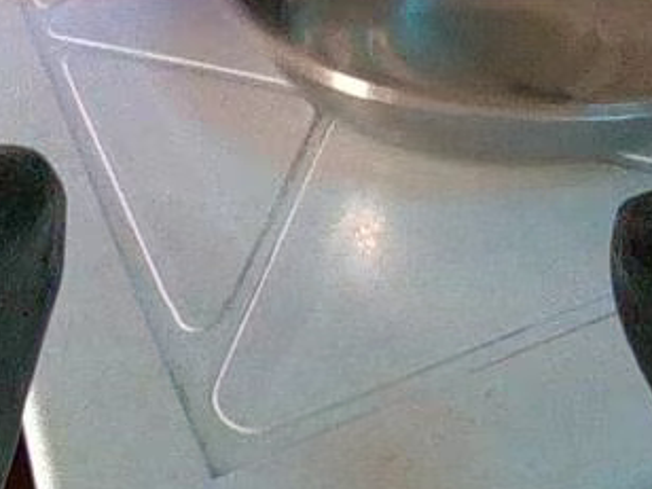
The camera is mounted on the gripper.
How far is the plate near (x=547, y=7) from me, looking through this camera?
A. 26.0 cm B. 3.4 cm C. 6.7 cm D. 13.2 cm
A
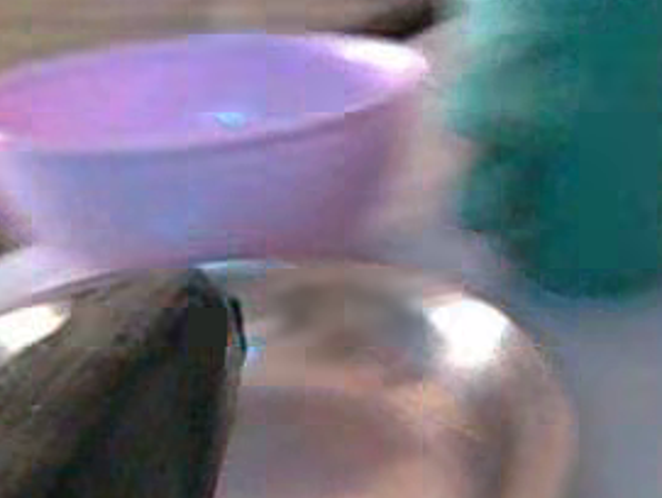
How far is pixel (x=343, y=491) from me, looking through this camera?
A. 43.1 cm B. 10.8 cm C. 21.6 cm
C
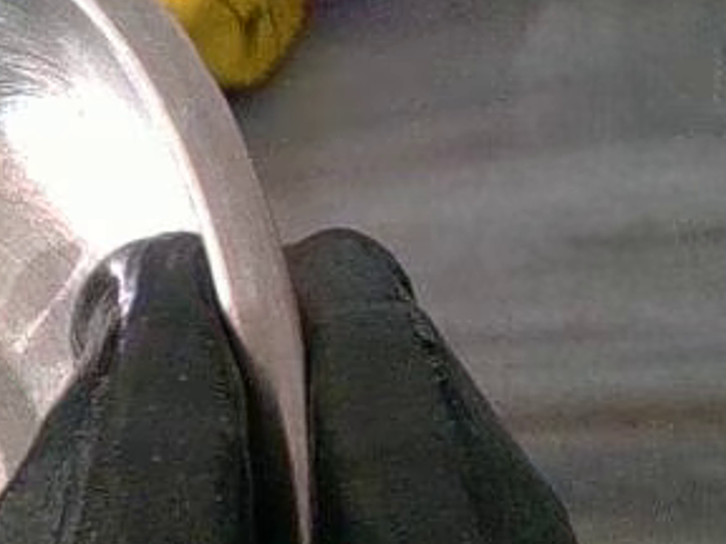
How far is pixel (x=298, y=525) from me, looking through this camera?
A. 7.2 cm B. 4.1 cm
A
